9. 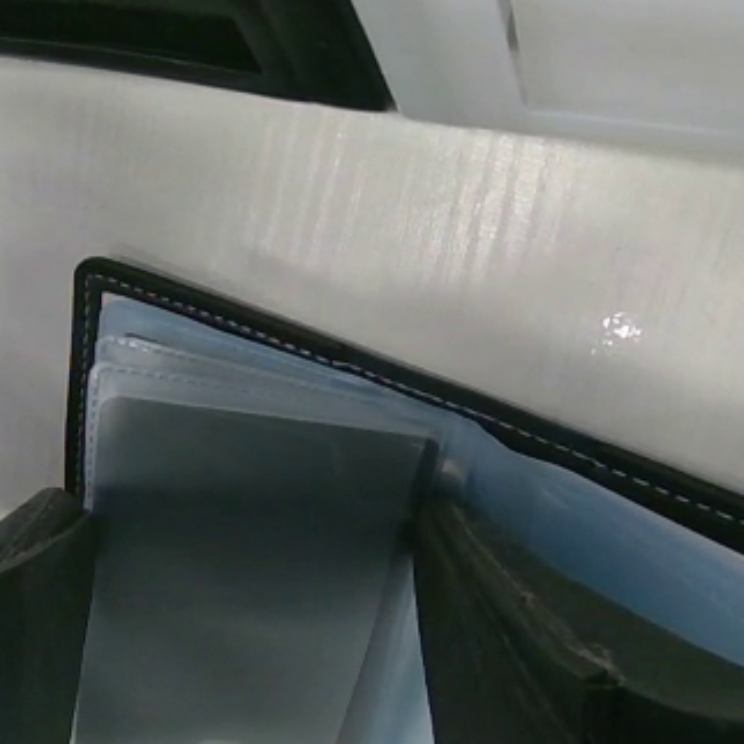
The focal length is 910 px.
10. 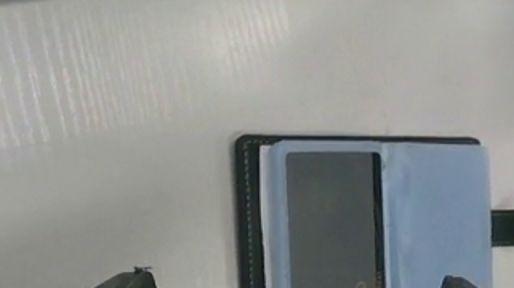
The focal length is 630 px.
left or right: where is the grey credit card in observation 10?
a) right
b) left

a)

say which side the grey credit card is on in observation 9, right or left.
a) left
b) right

a)

